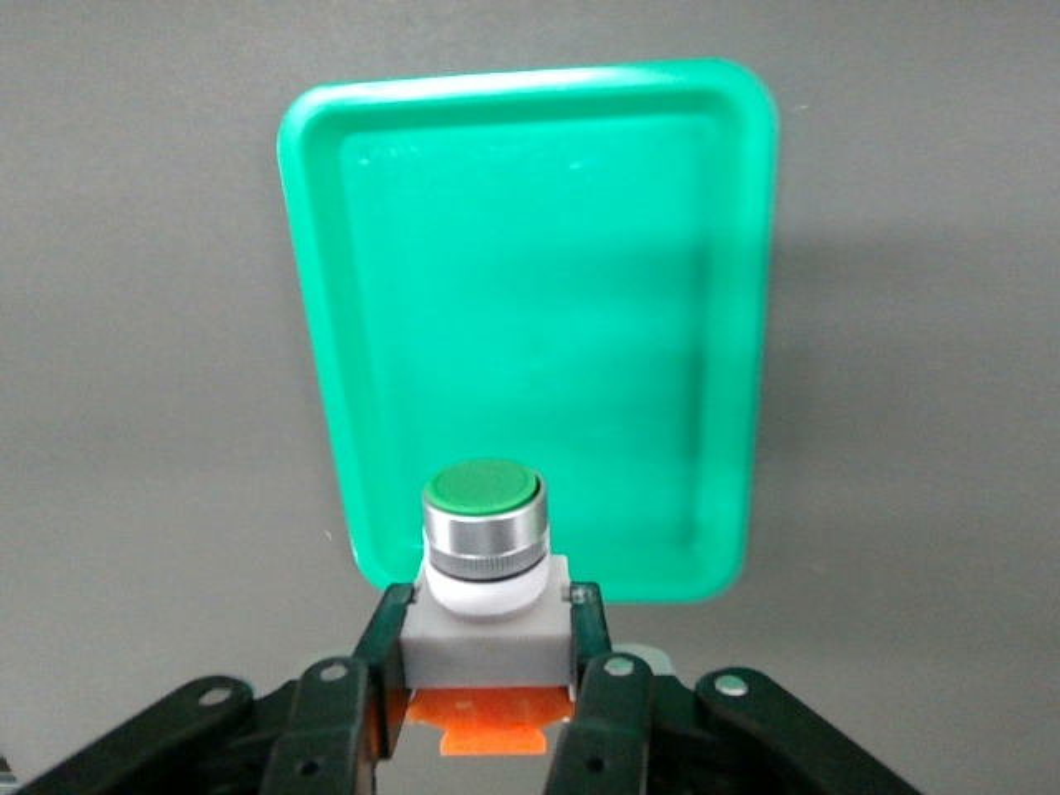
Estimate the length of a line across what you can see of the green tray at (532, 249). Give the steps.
True span ≈ 26.0 cm
Opposite edges: (310, 331), (762, 331)
Span in pixels = 762 - 310 = 452 px
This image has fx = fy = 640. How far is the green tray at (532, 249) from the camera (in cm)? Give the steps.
Depth = focal length · true span / span in pixels = 640 · 26.0 / 452 = 36.8 cm
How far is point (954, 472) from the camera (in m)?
0.41
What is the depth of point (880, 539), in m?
0.43
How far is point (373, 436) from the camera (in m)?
0.42
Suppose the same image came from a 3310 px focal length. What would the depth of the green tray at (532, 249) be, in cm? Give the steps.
Depth = focal length · true span / span in pixels = 3310 · 26.0 / 452 = 190.4 cm
